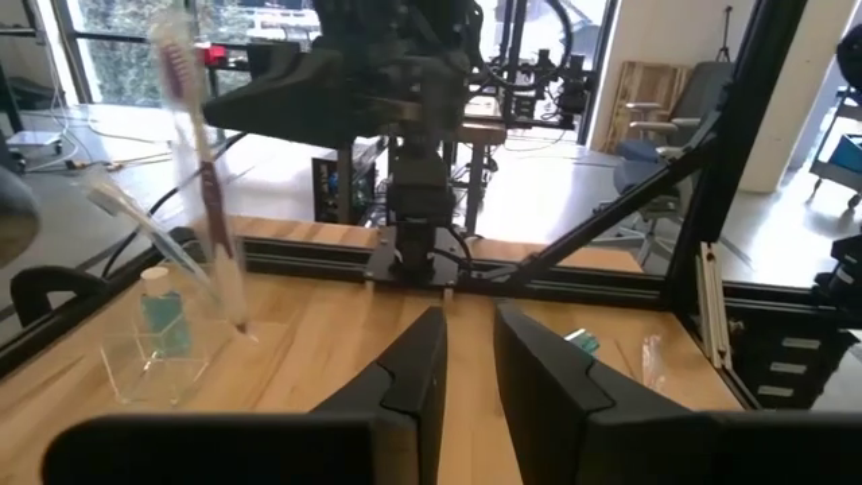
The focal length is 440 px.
the toothbrush seen at 183,81 camera distance:
9 inches
hand lateral shift for the toothbrush seen at 183,81:
left by 5 inches
